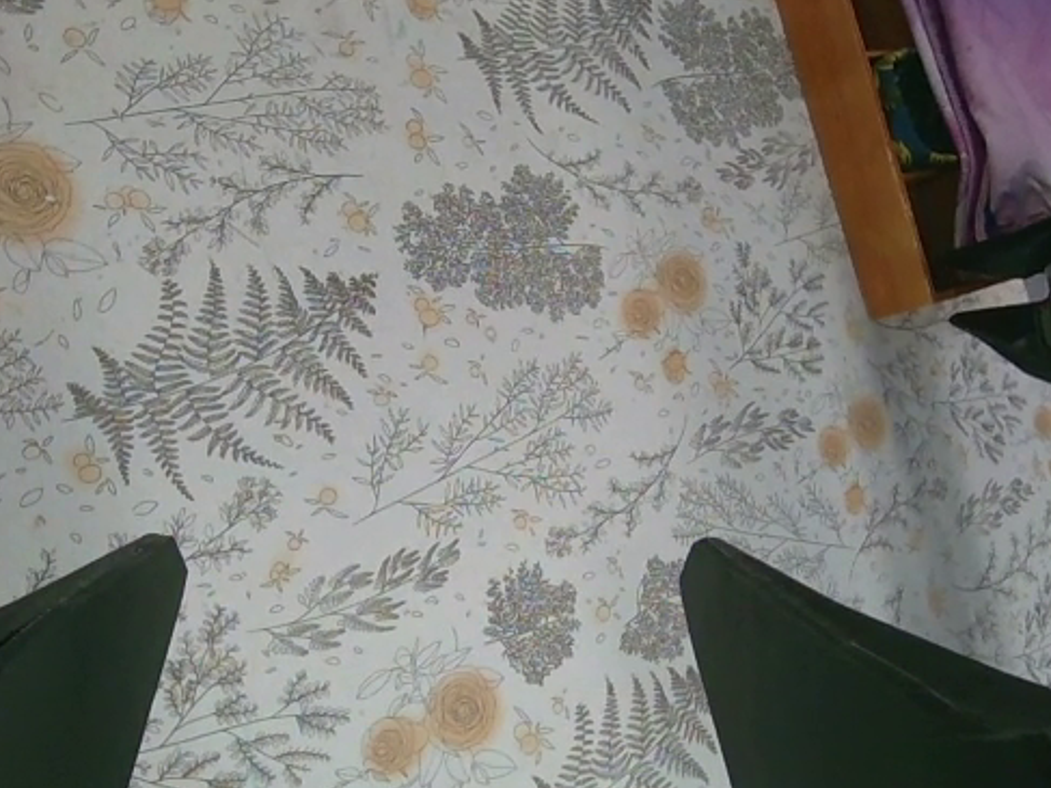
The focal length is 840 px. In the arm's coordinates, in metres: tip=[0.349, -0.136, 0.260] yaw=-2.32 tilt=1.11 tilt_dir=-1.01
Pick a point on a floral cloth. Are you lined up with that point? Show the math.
Floral cloth: at (385, 257)
Spot straight below the gripper: (176, 569)
Offset right in the image: about 0.094 m
Offset up in the image: about 0.159 m
Image right, in the arm's axes = (cos(yaw), sin(yaw)) = (cos(-2.32), sin(-2.32)) = (-0.681, -0.732)
Image up, in the arm's axes = (-sin(yaw), cos(yaw)) = (0.732, -0.681)
Move = offset right * image right + offset up * image up = 0.094 * (-0.681, -0.732) + 0.159 * (0.732, -0.681) = (0.052, -0.177) m
New position = tip + move = (0.349, -0.136) + (0.052, -0.177) = (0.401, -0.313) m
Length of the move = sqrt(0.052^2 + (-0.177)^2) = 0.184 m
Lined up (within 0.02 m)? 0.184 >= 0.02, so no
